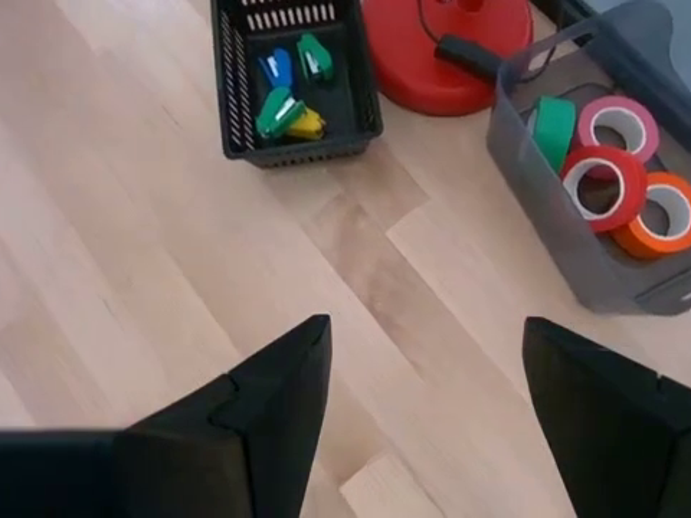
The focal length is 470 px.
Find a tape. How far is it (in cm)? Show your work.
Position in the image: (602, 158)
Opposite edges: (584, 147), (632, 219)
Apparent size = sqrt((632 - 584)**2 + (219 - 147)**2) = 87 px
Physical size ~ 6.1 cm
Depth = focal length * physical size / apparent size = 470 * 6.1 / 87 = 33.0 cm
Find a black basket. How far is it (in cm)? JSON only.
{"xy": [261, 26], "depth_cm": 39.8}
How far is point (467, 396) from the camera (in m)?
0.339
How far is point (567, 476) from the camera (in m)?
0.086
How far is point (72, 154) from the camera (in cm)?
38.1
